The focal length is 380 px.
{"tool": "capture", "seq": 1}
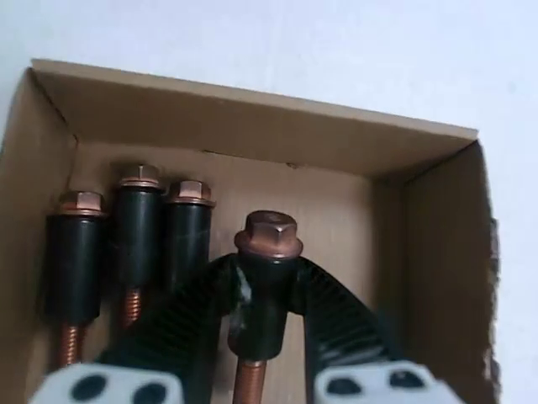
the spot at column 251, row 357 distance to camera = 12.6 centimetres
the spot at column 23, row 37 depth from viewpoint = 17.1 centimetres
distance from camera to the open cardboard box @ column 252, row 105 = 13.3 centimetres
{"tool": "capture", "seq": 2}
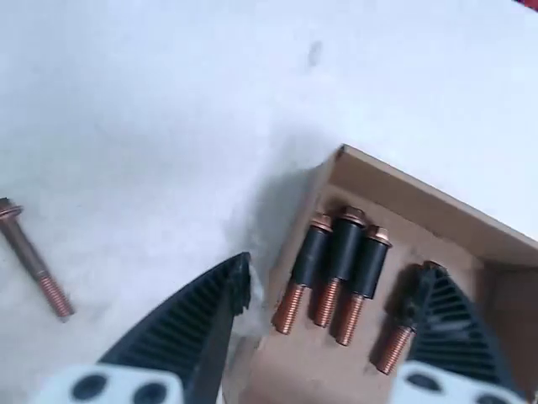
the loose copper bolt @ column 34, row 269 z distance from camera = 20.6 centimetres
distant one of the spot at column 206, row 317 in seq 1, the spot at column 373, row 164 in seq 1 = the spot at column 373, row 164 in seq 1
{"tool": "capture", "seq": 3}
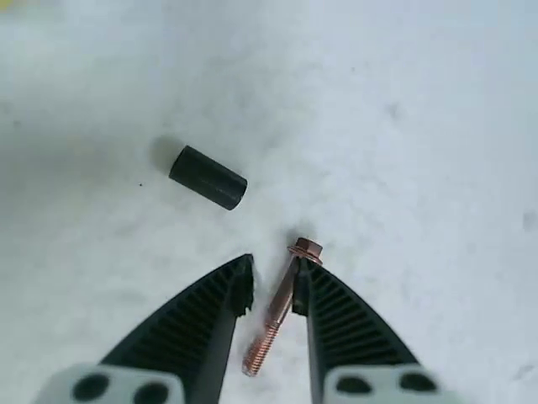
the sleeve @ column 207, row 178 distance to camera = 17.5 centimetres
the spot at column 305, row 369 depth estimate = 21.1 centimetres
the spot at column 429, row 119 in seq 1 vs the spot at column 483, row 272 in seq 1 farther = the spot at column 429, row 119 in seq 1
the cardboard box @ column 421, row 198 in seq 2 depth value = 21.9 centimetres
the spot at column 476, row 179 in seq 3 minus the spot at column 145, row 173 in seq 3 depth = 9.7 centimetres
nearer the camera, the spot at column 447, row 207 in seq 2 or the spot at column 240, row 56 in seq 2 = the spot at column 447, row 207 in seq 2
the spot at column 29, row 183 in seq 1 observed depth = 12.8 centimetres
